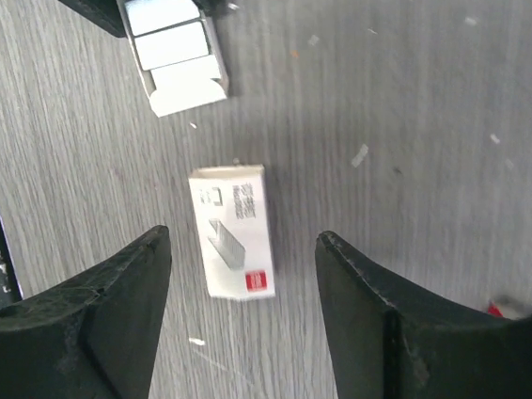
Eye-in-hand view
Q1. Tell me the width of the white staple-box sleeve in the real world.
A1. 0.029 meters

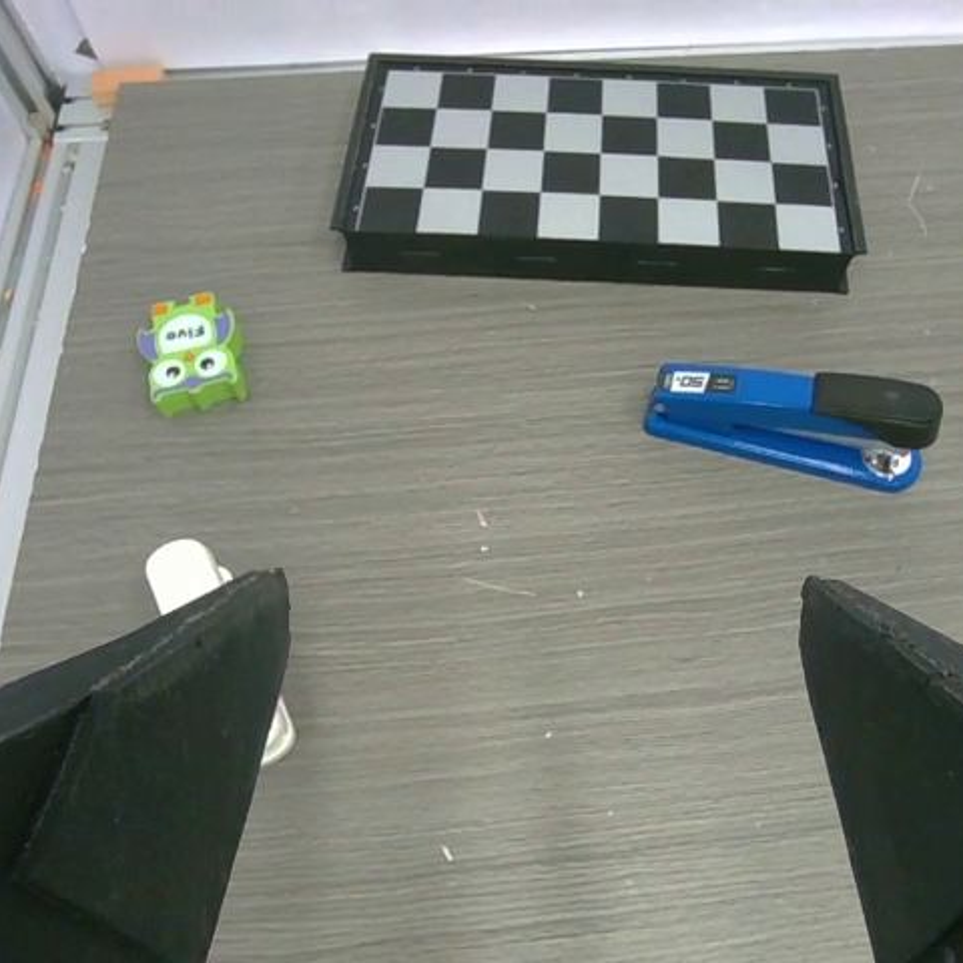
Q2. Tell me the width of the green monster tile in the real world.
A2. 0.053 meters

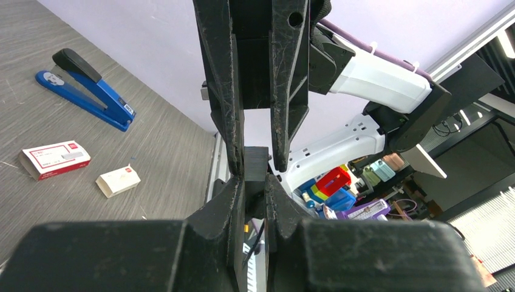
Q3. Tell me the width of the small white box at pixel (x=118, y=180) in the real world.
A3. 0.035 meters

